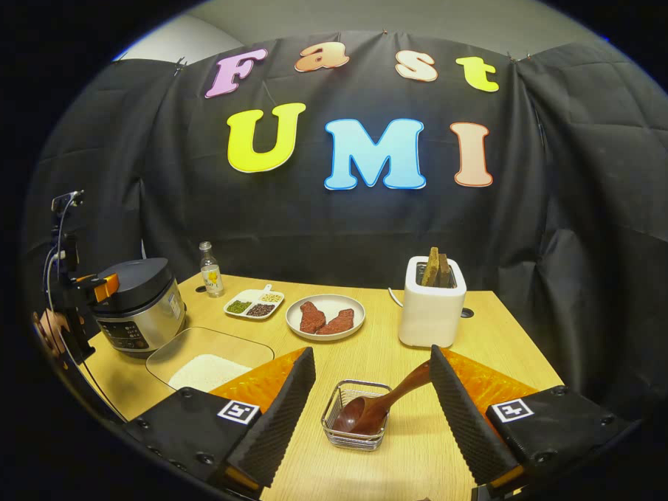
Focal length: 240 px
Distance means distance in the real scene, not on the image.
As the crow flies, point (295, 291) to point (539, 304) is 924mm.
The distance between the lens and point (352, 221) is 874mm.
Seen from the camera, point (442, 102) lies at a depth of 714mm.
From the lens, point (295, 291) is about 798mm away.
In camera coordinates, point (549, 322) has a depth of 557mm.
